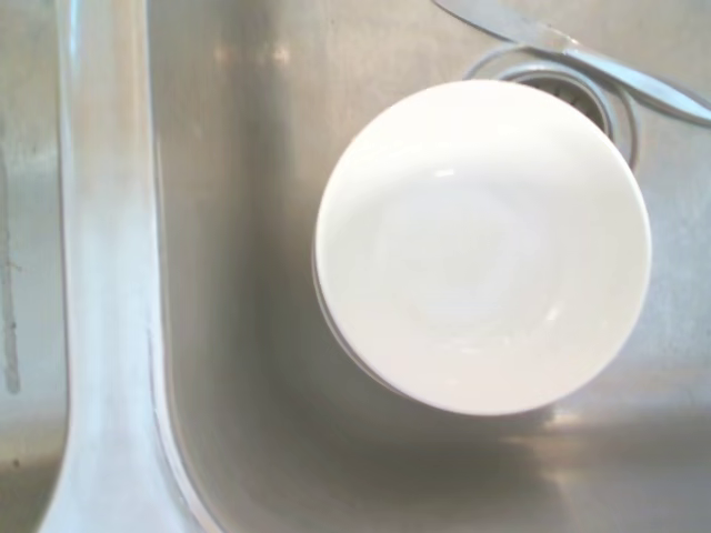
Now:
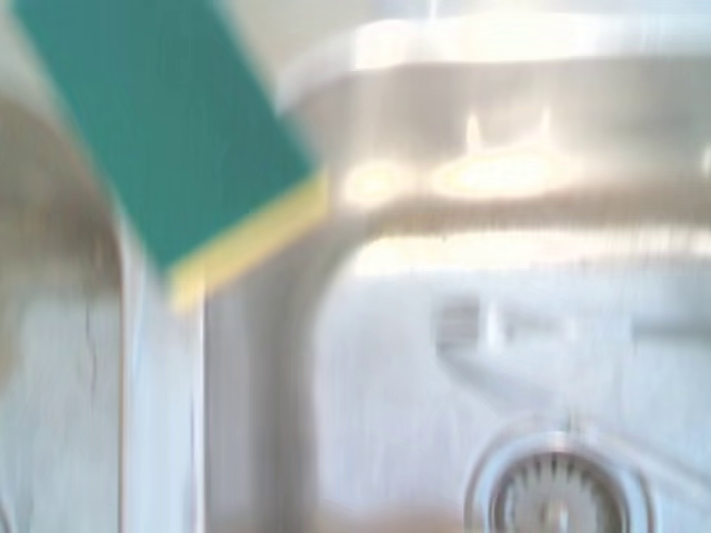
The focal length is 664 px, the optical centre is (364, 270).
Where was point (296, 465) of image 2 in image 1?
[270, 85]
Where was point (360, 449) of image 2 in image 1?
[336, 70]
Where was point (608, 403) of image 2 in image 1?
[596, 22]
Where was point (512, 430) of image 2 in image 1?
[495, 50]
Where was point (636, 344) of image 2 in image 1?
out of view
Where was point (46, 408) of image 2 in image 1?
[11, 26]
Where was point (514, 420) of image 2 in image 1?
[498, 40]
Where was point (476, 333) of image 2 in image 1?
out of view
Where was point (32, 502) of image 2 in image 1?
[3, 119]
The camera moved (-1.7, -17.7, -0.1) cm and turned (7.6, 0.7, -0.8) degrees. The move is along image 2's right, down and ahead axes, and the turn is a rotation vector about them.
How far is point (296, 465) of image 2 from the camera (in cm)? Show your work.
Same point in image 1: (270, 85)
Lens distortion: small
Without the rotation = (270, 85) rotated by (-7.6, -0.7, 0.8) degrees = (266, 176)
Disparity in y = 176 - 465 = -289 px
Pixels from centre = 176 - 270 = -94 px
Depth = (focal length * move down - pixels from centre * move ahead) / disparity = (664 * (-17.7) - (-94) * (-0.1)) / (-289) = (-11752.8 - 9.4) / (-289) = -11762.2 / (-289) = 40.7 cm
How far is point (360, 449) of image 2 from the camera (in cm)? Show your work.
Same point in image 1: (336, 70)
Lens distortion: small
Without the rotation = (336, 70) rotated by (-7.6, -0.7, 0.8) degrees = (331, 162)
Disparity in y = 162 - 449 = -287 px
Pixels from centre = 162 - 270 = -108 px
Depth = (focal length * move down - pixels from centre * move ahead) / disparity = (664 * (-17.7) - (-108) * (-0.1)) / (-287) = (-11752.8 - 10.8) / (-287) = -11763.6 / (-287) = 41.0 cm
